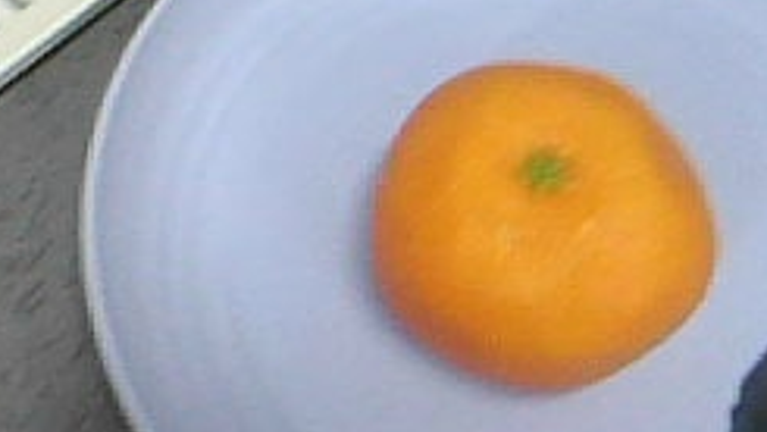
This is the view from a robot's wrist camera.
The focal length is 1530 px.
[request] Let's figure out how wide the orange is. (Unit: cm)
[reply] For the orange, the width is 7.0 centimetres.
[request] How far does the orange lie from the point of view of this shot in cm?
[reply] The orange has a depth from the camera of 31.3 centimetres.
